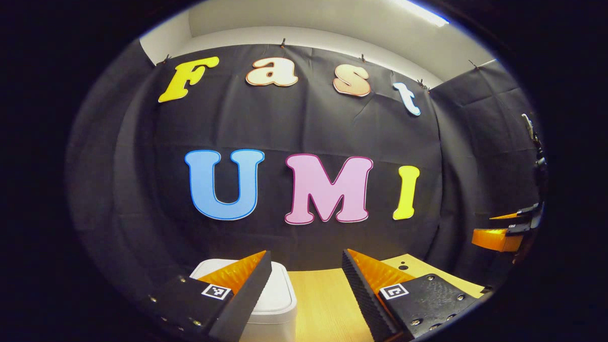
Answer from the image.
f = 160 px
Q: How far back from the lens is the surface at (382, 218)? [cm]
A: It's roughly 65.5 centimetres from the lens.
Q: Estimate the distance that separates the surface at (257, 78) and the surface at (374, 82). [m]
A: About 0.599 metres.
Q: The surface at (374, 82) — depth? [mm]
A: Roughly 686 millimetres from the viewpoint.
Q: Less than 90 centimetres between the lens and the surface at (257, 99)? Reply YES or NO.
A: YES
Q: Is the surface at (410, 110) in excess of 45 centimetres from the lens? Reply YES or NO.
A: YES
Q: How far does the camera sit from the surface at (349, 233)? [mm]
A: Approximately 640 millimetres.
